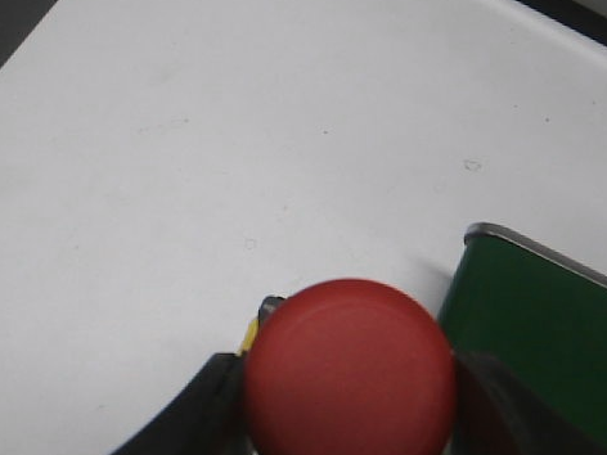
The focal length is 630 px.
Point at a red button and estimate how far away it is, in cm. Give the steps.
Pixel: (350, 391)
Opposite edges: (244, 392), (455, 392)
Span in pixels = 455 − 244 = 211 px
Physical span ≈ 3.7 cm
Distance from the camera = focal length × physical span / span in pixels = 630 × 3.7 / 211 = 11.0 cm
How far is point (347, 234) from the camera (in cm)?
31.2
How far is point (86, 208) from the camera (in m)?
0.294
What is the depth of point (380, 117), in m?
0.337
